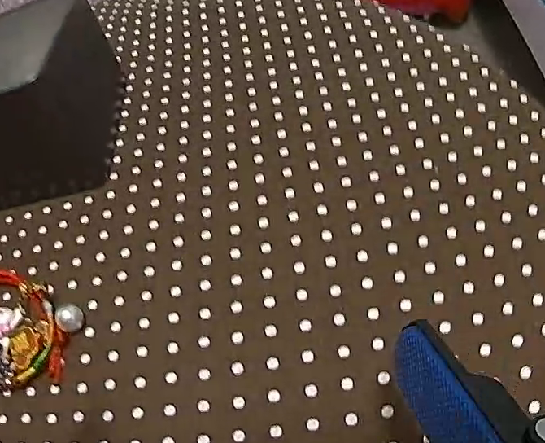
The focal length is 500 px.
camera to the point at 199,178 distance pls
22.1 cm.
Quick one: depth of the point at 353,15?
27.1 cm.
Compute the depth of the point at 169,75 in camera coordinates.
27.3 cm.
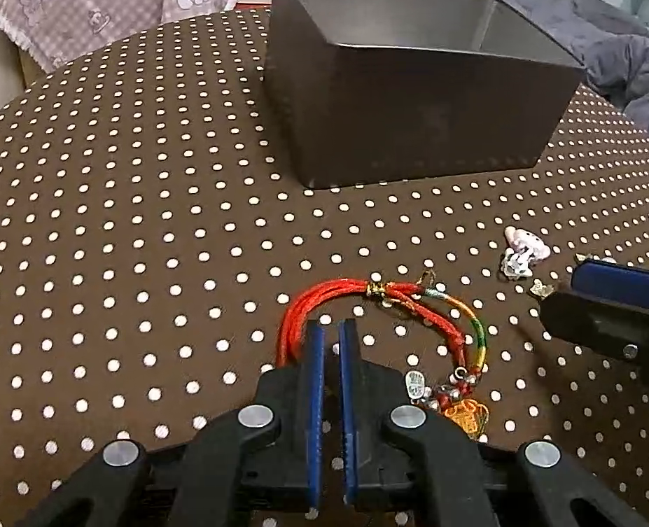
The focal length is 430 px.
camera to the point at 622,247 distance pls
19.3 cm.
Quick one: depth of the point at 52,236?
14.3 cm.
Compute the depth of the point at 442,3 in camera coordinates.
21.1 cm.
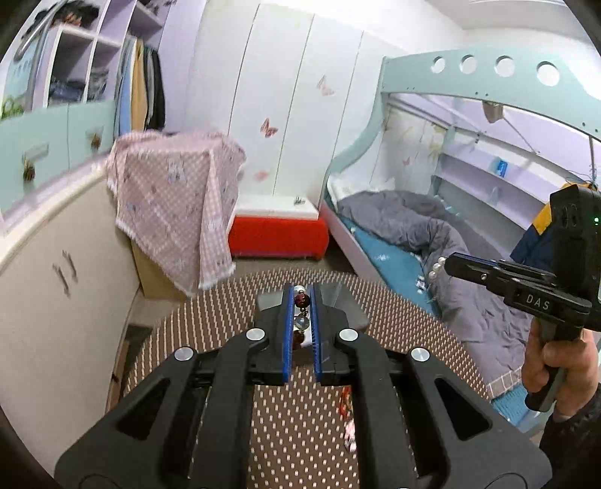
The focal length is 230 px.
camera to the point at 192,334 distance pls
28.7 cm.
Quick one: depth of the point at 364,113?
154.8 cm.
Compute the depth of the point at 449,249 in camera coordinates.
90.8 cm.
